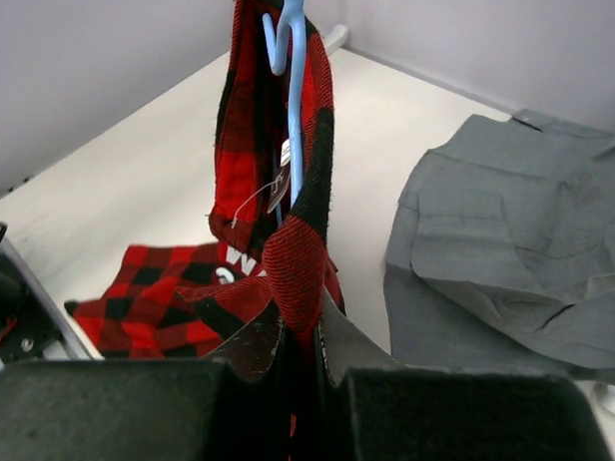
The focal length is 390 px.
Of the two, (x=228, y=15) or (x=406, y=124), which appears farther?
(x=228, y=15)

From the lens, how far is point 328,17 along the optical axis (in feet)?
2.749

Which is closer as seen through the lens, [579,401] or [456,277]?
[579,401]

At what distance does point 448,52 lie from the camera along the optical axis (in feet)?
2.289

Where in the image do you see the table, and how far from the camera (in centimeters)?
(367, 154), 64.0 centimeters

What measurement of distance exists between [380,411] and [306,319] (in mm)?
68

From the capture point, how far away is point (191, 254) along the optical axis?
0.555 meters

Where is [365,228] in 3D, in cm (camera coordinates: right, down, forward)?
(8.3, -0.3, 55.7)

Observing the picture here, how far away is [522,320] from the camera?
310mm

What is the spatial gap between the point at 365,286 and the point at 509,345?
0.581ft

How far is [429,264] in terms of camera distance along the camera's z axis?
0.495 metres

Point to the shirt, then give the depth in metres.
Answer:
(295,262), 0.091 metres

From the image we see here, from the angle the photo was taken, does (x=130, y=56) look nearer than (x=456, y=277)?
No

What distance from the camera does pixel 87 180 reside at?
0.683 m

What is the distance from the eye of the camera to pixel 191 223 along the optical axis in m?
0.600

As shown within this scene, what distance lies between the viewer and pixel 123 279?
1.785 ft

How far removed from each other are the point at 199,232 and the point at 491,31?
0.562 metres

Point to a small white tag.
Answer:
(286, 153)

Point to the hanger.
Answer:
(293,89)

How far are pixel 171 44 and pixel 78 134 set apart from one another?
27.0 cm

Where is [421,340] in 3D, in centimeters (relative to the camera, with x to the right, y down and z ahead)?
(13.4, 12.9, 45.4)
